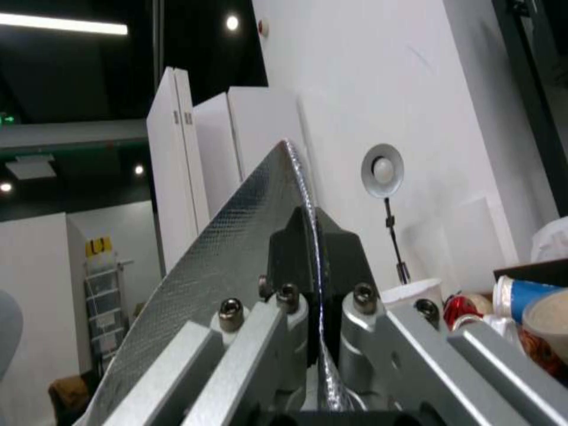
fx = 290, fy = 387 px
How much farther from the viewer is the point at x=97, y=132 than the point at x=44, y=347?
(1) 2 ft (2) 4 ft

2

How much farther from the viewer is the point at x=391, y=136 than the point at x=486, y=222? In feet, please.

1 ft

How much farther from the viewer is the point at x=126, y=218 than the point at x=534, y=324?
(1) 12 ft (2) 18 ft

2

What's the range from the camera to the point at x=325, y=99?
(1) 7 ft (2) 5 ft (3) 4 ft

2

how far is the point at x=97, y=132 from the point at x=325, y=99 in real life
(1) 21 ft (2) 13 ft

2

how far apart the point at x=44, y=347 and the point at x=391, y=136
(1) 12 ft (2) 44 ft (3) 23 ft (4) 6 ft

1

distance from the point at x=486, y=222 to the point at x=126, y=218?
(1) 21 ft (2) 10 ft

1

